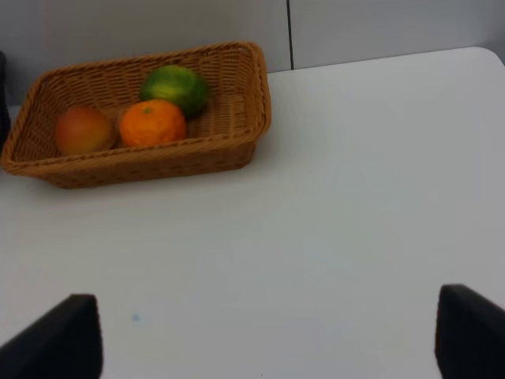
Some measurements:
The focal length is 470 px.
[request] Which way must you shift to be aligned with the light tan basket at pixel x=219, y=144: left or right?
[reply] left
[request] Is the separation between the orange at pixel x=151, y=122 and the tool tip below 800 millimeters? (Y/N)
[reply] Y.
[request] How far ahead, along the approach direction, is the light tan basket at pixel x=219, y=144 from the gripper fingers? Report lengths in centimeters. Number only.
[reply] 35.8
